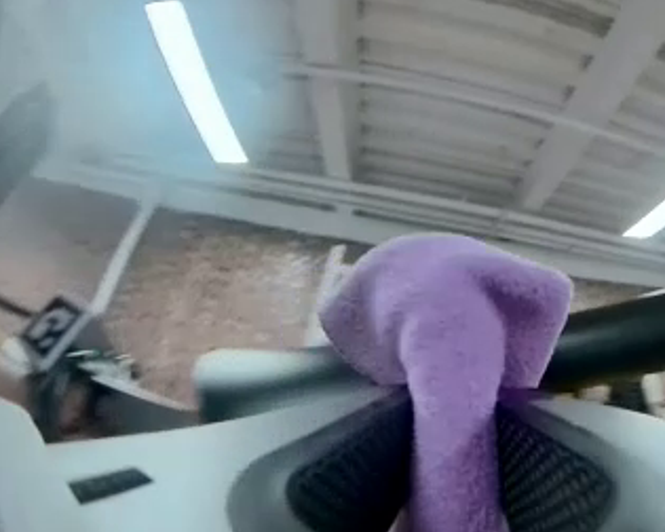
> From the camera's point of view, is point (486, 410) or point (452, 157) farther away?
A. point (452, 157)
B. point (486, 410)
A
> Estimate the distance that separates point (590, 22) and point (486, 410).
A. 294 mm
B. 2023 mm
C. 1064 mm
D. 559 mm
B
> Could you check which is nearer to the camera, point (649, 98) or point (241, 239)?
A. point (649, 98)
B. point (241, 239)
A
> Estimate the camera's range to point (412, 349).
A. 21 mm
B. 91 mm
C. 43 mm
B
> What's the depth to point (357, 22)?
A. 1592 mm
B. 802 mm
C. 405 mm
A
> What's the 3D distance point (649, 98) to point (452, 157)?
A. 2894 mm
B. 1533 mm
B
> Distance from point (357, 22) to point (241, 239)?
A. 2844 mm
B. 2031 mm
B
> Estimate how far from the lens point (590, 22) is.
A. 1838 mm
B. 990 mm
B
